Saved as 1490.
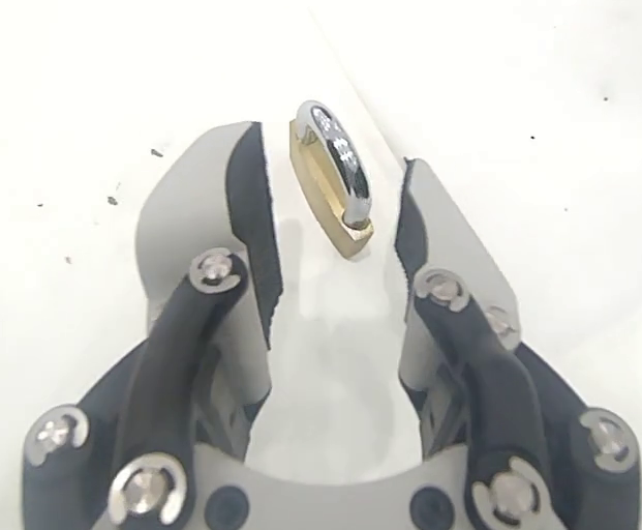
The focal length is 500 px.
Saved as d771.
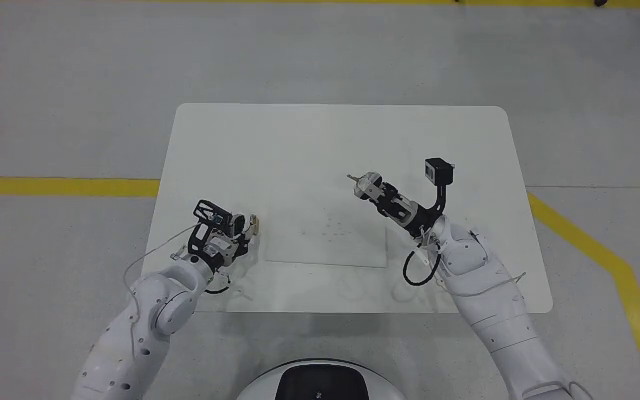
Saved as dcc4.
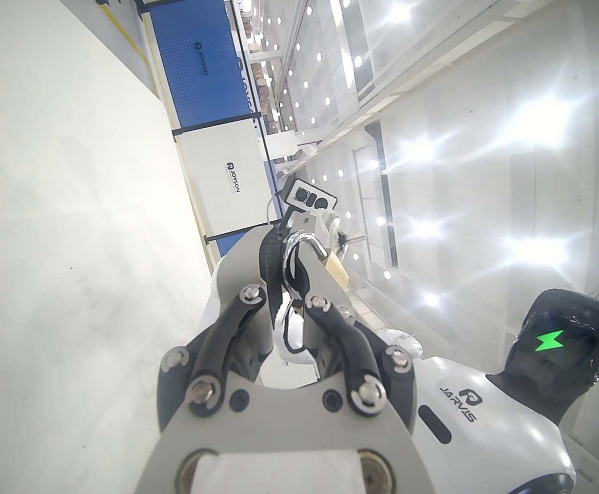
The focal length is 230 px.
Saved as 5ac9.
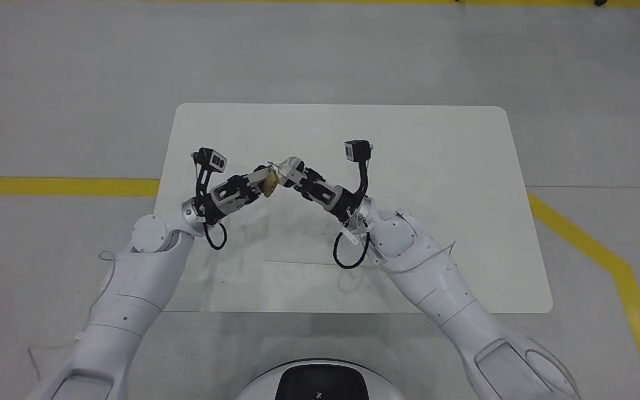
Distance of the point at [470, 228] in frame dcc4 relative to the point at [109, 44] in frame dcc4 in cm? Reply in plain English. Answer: roughly 604.2 cm
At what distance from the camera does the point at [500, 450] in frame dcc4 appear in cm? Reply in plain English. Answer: The point at [500, 450] in frame dcc4 sits about 30.1 cm away.
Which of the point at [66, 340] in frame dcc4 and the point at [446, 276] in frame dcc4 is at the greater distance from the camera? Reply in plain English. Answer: Probably the point at [446, 276] in frame dcc4.
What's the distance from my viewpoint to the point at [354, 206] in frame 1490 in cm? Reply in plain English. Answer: It's roughly 14.0 cm from the lens.
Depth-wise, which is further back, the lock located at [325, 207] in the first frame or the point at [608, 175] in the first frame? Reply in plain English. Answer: Farther: the point at [608, 175] in the first frame
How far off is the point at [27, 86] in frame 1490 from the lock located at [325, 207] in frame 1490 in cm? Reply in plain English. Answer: 13.3 cm or so.
